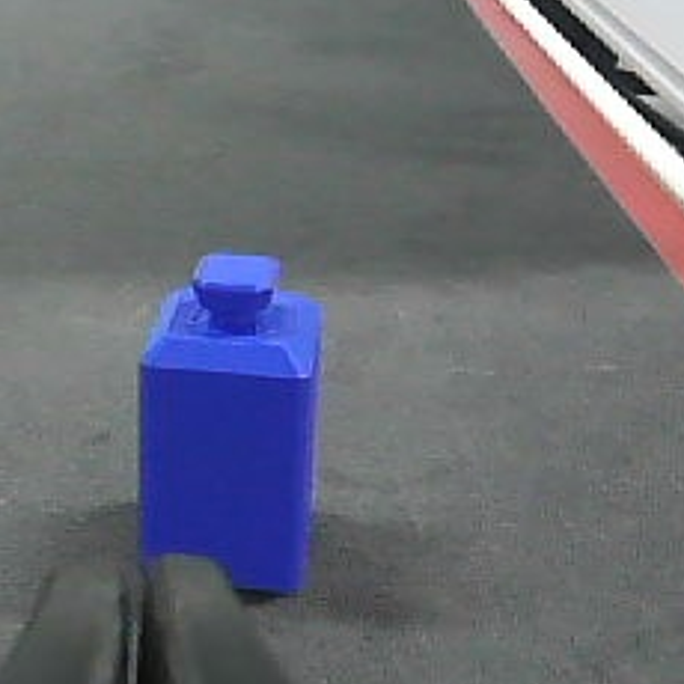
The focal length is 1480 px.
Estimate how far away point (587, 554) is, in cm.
42.8
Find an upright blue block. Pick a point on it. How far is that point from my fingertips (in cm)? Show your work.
Where the fingertips would meet: pixel (134, 670), depth ≈ 12.0 cm
Upright blue block: pixel (230, 432), depth ≈ 39.1 cm
Ahead = object depth − fingertip depth = 39.1 − 12.0 = 27.1 cm
Right of the fingertips ≈ 2.6 cm
Down from the fingertips ≈ 0.5 cm
Straight-line distance = √(ahead² + right² + down²) = √(27.1² + 2.6² + 0.5²) = 27.2 cm
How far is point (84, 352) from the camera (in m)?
0.551
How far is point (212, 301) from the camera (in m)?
0.392
